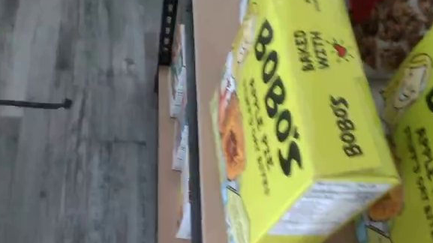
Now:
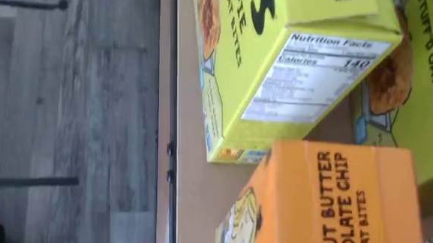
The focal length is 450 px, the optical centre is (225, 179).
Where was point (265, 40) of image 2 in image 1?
[292, 181]
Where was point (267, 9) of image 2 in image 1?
[293, 159]
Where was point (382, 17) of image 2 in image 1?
[384, 168]
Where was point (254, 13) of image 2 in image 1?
[281, 159]
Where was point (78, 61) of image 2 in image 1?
[80, 156]
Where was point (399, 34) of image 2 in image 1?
[398, 179]
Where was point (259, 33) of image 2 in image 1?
[286, 175]
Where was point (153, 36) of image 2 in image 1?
[151, 131]
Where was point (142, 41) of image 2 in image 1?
[141, 135]
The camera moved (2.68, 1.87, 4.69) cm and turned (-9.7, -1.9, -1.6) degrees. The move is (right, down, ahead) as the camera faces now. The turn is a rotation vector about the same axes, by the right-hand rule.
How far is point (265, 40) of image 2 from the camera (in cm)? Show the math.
Same point in image 1: (292, 181)
Lens distortion: small
Corrected for the turn = (292, 181) rotated by (9.7, 1.9, 1.6) degrees = (309, 106)
Disparity in y = 106 − 40 = 66 px
Pixels from centre = 106 − 179 = -73 px
Depth = (focal length × move down − pixels from centre × move ahead) / disparity = (450 × 1.87 − (-73) × 4.69) / 66 = (841.5 − (-342.37)) / 66 = 1183.87 / 66 = 17.9 cm
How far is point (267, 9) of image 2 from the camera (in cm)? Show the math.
Same point in image 1: (293, 159)
Lens distortion: small
Corrected for the turn = (293, 159) rotated by (9.7, 1.9, 1.6) degrees = (312, 83)
Disparity in y = 83 − 9 = 74 px
Pixels from centre = 83 − 179 = -96 px
Depth = (focal length × move down − pixels from centre × move ahead) / disparity = (450 × 1.87 − (-96) × 4.69) / 74 = (841.5 − (-450.24)) / 74 = 1291.74 / 74 = 17.5 cm
